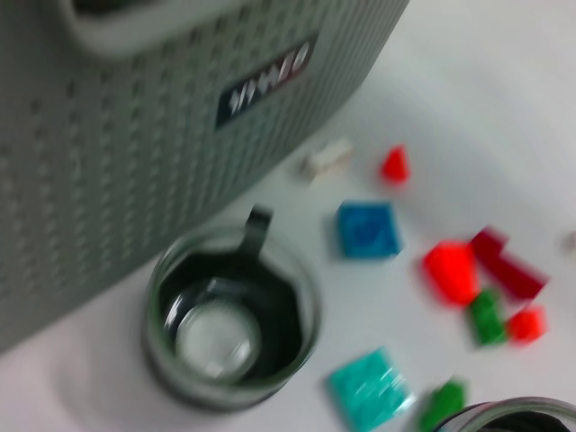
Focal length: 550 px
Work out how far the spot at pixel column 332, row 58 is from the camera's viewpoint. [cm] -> 26.6 centimetres
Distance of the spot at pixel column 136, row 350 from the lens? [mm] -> 259 millimetres
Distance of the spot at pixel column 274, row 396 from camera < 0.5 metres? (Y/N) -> Y
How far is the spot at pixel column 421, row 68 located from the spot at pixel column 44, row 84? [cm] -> 34.1 centimetres
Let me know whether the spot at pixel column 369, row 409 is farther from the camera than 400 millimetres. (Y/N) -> N
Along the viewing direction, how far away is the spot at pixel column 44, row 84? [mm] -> 138 millimetres
